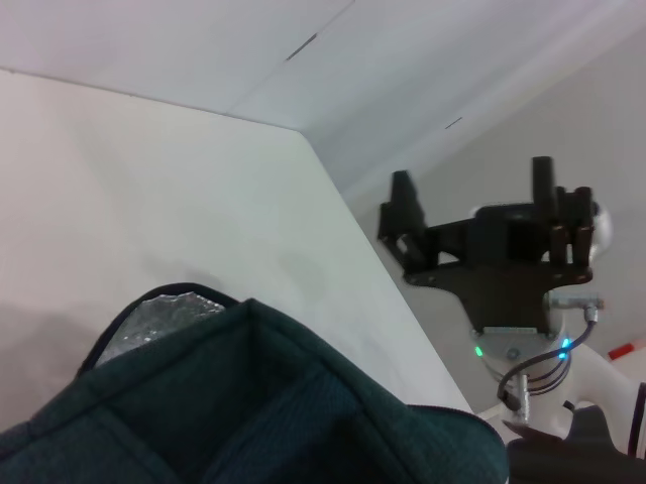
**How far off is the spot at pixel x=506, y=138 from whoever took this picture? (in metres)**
1.678 metres

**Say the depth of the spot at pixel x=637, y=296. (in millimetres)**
1652 millimetres

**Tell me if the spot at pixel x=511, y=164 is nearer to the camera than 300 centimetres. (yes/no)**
yes

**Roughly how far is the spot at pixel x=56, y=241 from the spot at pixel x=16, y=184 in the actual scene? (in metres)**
0.048 metres

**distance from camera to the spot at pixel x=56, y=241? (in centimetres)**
42.6 centimetres

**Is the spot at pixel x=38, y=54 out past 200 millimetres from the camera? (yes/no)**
yes

